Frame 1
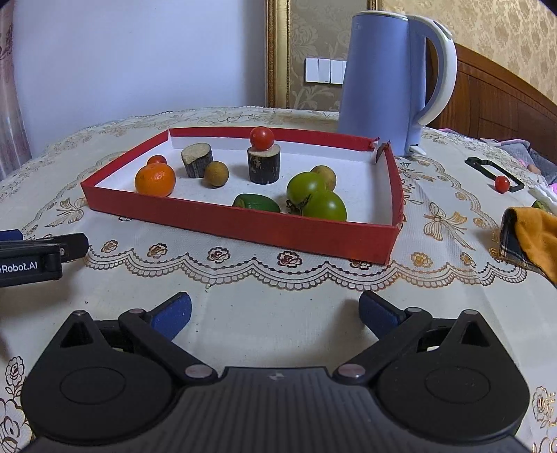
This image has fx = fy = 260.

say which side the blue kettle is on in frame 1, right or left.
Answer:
right
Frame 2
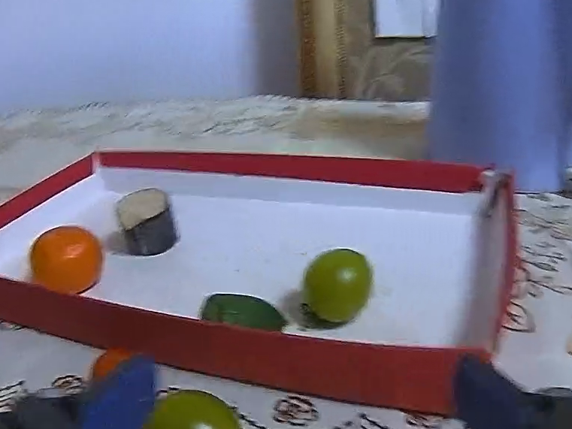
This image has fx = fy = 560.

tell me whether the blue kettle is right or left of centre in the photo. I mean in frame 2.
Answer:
right
